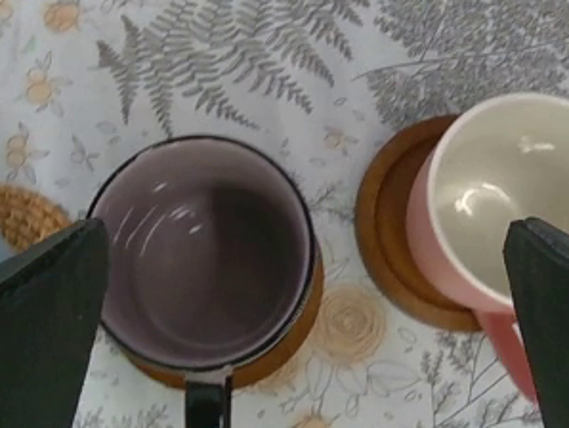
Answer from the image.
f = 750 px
[request] what depth is pixel (153, 394) at
Report lengths in centimeters.
[reply] 36.7 cm.
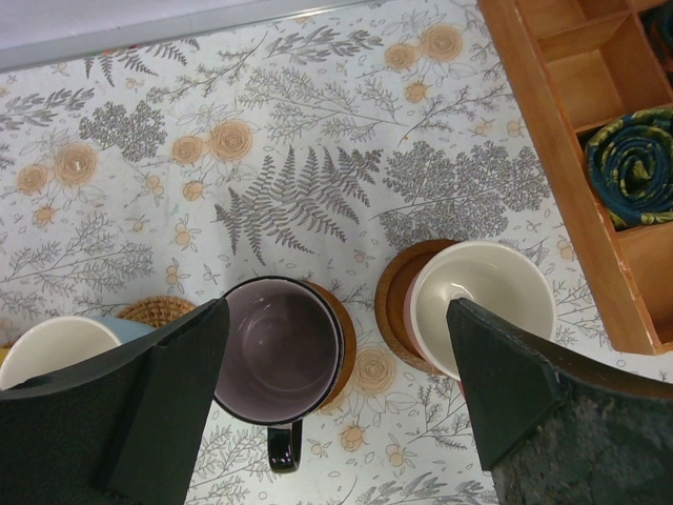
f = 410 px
[request] what depth is pixel (639, 237) at
Report lengths in centimeters.
[reply] 34.1 cm.
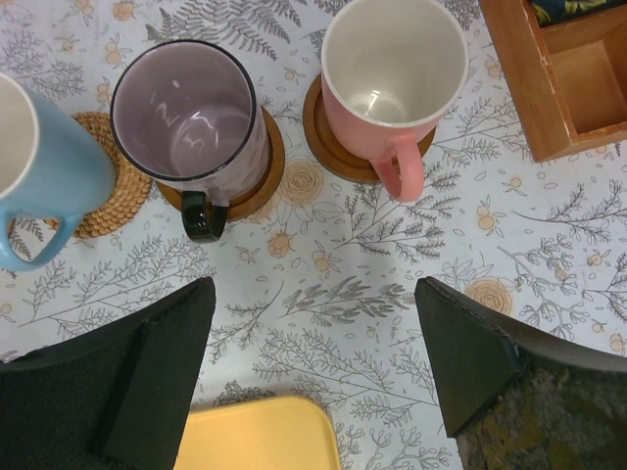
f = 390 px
[request] what depth is pixel (305, 407) at
Report lengths in centimeters.
[reply] 29.7 cm.
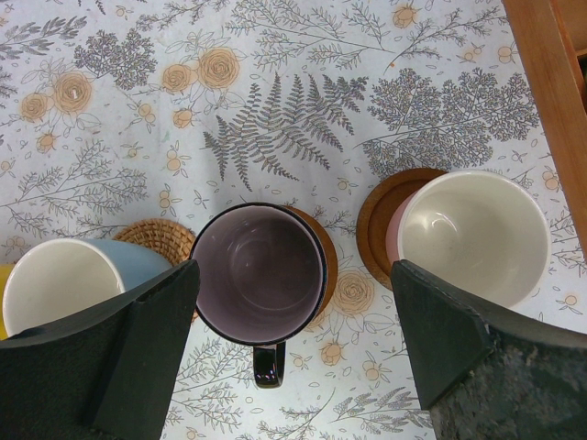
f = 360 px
[request] what depth is pixel (404, 284) at
Report lengths in centimeters.
[reply] 13.4 cm.
